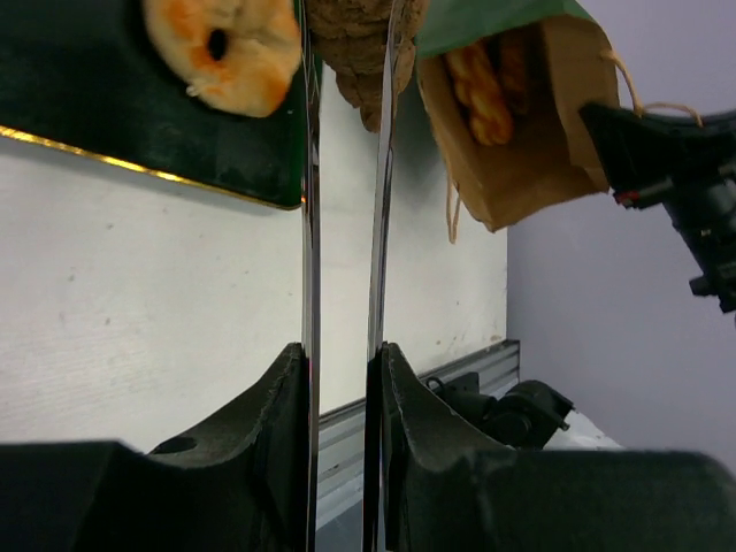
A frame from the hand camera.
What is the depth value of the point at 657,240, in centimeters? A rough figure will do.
70
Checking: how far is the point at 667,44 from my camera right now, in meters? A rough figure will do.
0.68
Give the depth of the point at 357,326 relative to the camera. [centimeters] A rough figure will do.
45
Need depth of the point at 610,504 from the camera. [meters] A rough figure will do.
0.03
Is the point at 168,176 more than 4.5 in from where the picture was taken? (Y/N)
Y
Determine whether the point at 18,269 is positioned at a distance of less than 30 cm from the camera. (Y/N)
Y
